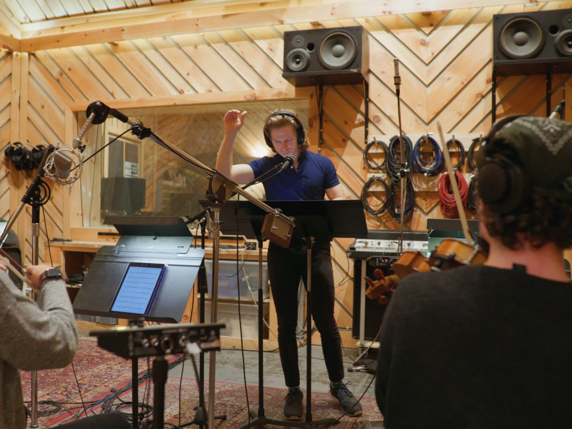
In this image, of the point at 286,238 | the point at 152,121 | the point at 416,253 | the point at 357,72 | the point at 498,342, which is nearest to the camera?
the point at 498,342

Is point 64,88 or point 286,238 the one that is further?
point 64,88

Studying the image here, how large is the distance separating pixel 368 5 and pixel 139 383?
134 inches

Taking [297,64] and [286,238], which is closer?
[286,238]

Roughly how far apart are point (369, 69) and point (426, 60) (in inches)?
18.0

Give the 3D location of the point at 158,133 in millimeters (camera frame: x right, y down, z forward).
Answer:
(-1263, -806, 5323)

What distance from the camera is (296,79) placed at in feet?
14.6

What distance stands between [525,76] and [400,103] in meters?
0.94

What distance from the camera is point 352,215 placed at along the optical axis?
8.00 feet

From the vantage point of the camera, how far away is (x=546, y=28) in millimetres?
3885

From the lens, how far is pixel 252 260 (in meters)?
4.41

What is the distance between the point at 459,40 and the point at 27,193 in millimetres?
3502

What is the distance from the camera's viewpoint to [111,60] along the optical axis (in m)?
5.31

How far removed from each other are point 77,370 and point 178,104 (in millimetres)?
2583

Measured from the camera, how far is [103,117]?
2073 millimetres

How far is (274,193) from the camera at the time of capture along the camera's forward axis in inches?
114

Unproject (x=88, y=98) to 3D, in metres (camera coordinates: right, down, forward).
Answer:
(-1.99, -1.16, 5.36)

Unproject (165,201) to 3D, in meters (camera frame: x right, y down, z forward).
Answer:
(-1.17, -0.13, 5.24)

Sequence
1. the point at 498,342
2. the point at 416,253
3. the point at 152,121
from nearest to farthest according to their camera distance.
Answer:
1. the point at 498,342
2. the point at 416,253
3. the point at 152,121

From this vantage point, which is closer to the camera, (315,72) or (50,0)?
(315,72)

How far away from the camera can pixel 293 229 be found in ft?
7.90

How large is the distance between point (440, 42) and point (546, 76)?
0.84 metres

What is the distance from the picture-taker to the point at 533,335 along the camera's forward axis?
96cm
